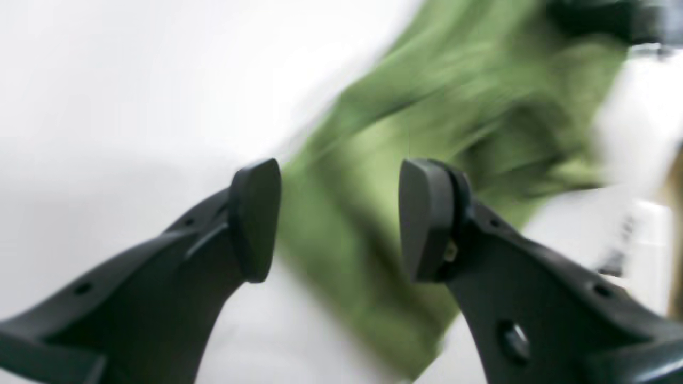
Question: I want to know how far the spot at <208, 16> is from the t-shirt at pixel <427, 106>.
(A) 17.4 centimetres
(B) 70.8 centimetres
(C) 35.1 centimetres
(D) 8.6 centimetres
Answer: A

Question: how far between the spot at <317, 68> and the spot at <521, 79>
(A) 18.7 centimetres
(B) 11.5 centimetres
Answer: A

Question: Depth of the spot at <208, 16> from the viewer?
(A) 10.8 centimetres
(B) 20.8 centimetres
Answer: B

